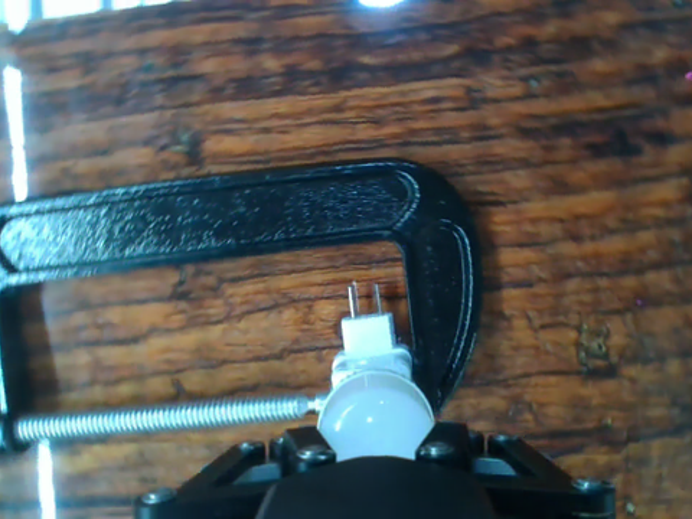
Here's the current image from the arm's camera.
Estimate the camera's range to the surface at [36, 463].
=> approx. 38.7 cm
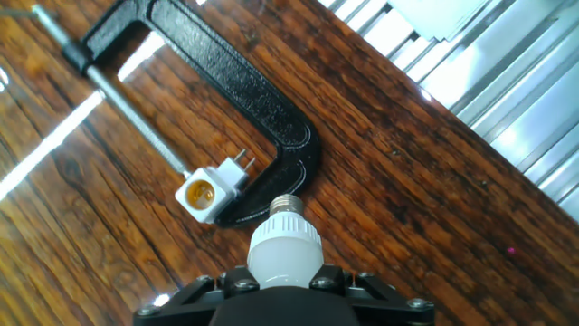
Estimate the camera's range to the surface at [423, 227].
=> approx. 38.5 cm
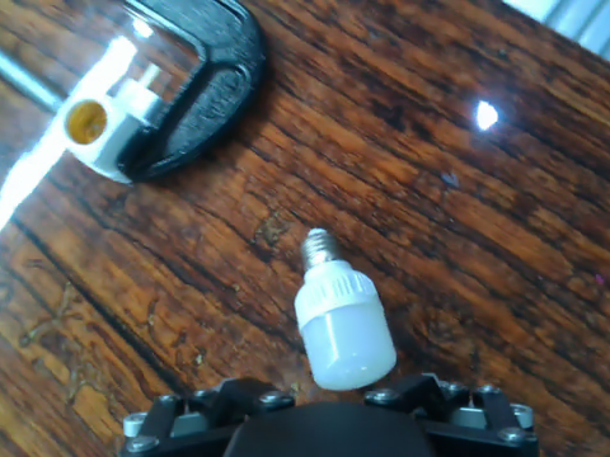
Estimate the camera's range to the surface at [69, 208].
=> approx. 40.3 cm
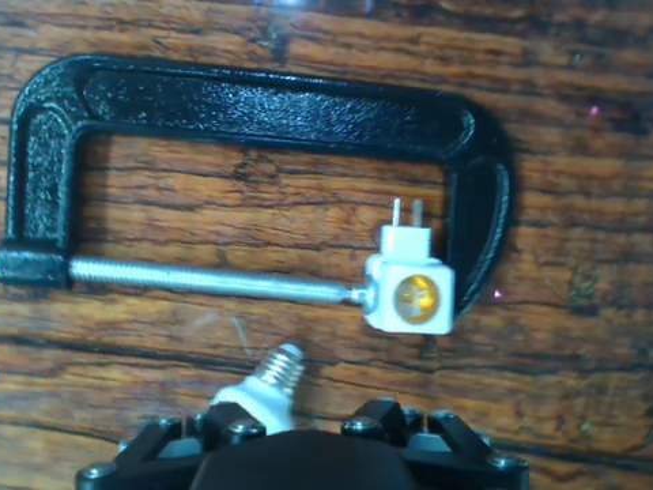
Estimate the camera's range to the surface at [223, 82].
=> approx. 35.7 cm
